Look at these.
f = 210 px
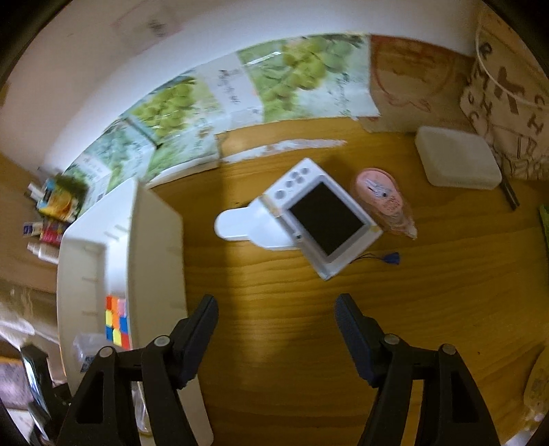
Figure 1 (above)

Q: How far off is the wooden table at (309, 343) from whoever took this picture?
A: 7.0 inches
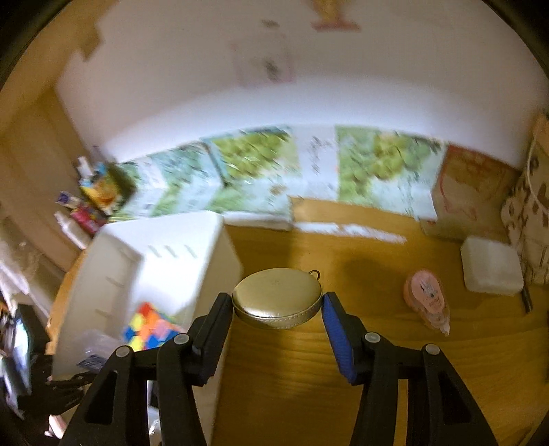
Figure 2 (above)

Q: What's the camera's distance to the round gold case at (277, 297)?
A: 4.3 inches
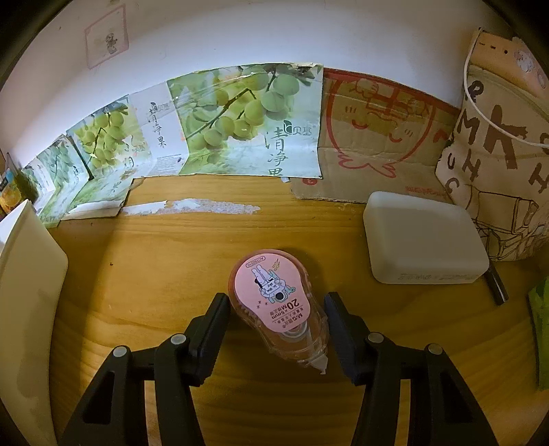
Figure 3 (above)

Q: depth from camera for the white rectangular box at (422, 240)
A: 4.8 inches
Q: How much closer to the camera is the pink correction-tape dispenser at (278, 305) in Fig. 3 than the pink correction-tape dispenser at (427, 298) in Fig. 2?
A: 2.7 inches
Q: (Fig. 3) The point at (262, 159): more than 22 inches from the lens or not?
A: no
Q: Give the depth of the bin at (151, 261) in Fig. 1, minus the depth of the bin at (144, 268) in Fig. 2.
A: -5.3 inches
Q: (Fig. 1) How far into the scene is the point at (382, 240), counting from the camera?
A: 7.3 inches
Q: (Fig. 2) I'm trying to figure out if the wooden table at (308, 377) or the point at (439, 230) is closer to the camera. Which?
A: the wooden table at (308, 377)
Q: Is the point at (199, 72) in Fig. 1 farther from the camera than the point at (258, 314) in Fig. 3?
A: yes
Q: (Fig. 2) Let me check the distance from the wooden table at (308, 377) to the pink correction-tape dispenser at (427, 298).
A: 5.9 inches
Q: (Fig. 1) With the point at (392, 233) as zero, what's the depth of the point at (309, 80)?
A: 1.8 inches
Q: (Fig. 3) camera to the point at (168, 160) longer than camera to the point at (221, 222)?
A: yes
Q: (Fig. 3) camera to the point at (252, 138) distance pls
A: 8.8 inches
